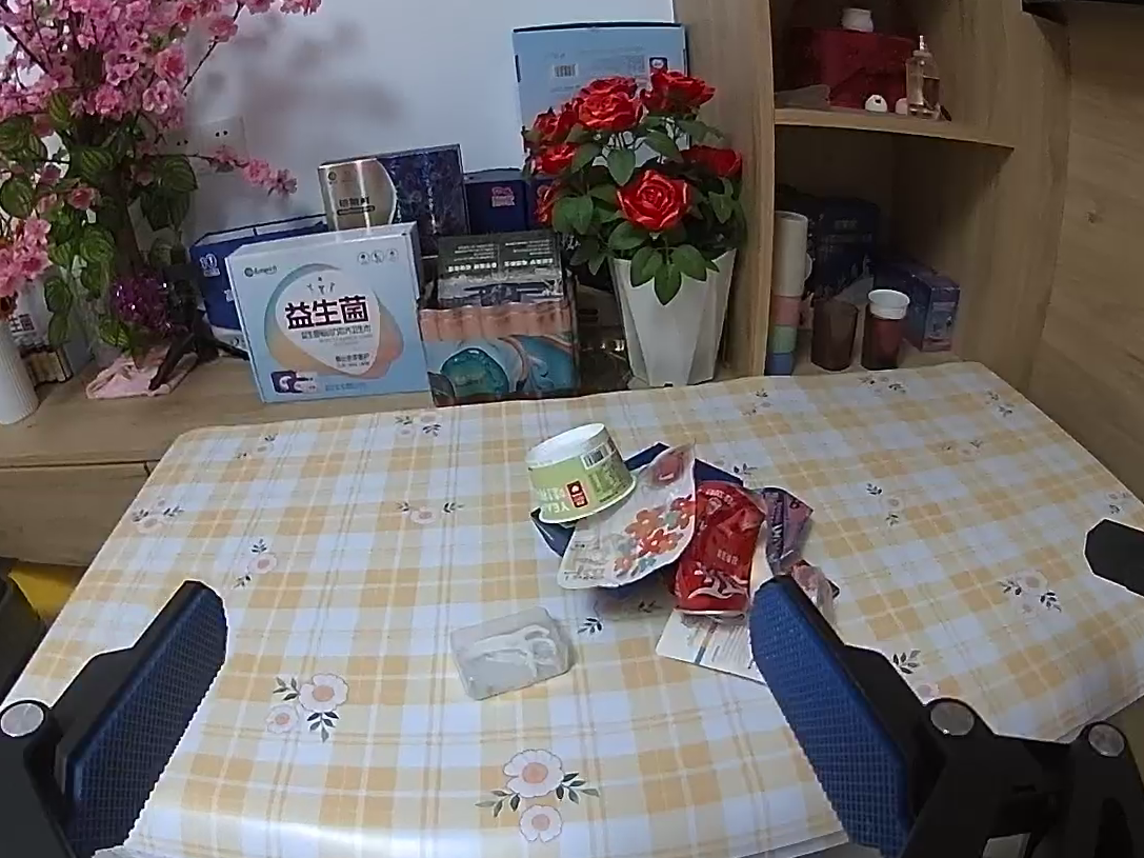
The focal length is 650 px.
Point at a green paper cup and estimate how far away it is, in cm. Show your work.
Pixel: (577, 474)
Opposite edges: (533, 490), (620, 457)
Apparent size = √((620 − 533)² + (490 − 457)²) = 93 px
Real size ≈ 7.3 cm
Depth = focal length × real size / apparent size = 650 × 7.3 / 93 = 51.0 cm
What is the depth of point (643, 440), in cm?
71.0
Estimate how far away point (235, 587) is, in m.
0.553
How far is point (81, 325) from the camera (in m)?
1.134
